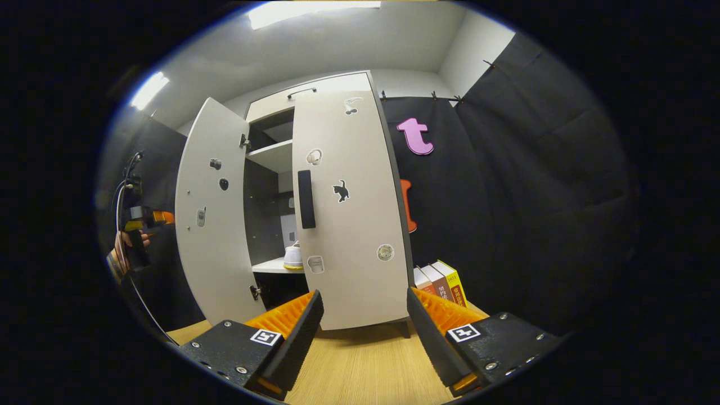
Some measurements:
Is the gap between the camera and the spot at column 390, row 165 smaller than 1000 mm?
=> Yes.
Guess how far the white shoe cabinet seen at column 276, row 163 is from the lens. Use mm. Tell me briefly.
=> It's 700 mm away.
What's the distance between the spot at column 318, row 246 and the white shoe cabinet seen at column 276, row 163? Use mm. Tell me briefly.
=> That's roughly 490 mm.
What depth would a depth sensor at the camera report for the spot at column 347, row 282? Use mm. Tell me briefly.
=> Estimated at 429 mm.
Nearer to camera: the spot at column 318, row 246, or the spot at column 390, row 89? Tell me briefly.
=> I'd say the spot at column 318, row 246.
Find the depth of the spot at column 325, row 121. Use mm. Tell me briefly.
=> I'd say 492 mm.
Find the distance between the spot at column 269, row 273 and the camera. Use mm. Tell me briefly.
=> About 574 mm.
